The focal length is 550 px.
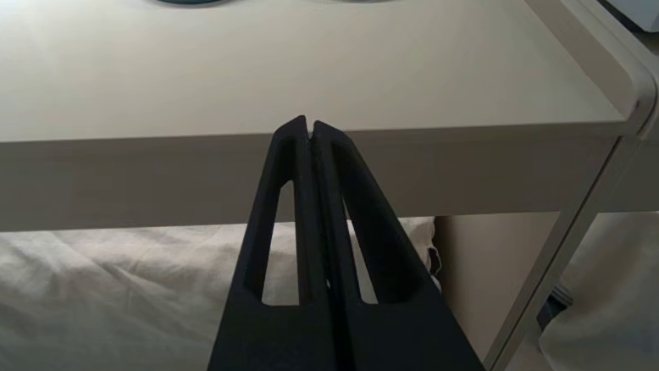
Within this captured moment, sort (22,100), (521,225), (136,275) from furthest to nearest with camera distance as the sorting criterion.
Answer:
(136,275) > (521,225) > (22,100)

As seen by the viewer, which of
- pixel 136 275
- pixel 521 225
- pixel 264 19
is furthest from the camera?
pixel 136 275

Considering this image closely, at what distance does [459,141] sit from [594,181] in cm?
13.2

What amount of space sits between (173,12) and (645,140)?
1.300ft

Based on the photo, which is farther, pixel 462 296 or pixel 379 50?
pixel 462 296

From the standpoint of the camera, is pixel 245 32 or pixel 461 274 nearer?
pixel 245 32

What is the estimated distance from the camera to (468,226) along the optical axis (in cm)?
69.2

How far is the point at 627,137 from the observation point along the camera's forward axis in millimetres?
429

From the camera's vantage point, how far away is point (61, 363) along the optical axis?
71.5 cm

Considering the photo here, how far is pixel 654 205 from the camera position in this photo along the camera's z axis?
0.498 metres

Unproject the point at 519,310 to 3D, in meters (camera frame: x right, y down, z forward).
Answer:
(0.194, 0.129, 0.613)

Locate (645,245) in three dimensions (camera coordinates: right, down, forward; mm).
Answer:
(383, 72, 737)

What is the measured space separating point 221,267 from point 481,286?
0.307 metres

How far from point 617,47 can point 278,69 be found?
0.252 metres

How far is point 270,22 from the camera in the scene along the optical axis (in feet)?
1.615

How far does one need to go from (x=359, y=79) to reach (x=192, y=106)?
5.13 inches

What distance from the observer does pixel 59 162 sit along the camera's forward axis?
374 millimetres

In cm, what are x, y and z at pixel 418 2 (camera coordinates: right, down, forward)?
(8.1, -17.3, 53.1)

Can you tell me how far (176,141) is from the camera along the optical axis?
37.5 centimetres

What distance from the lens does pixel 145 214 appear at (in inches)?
16.72

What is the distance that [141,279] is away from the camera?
0.681m

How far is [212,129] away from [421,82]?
6.55 inches

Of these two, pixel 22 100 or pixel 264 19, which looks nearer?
pixel 22 100
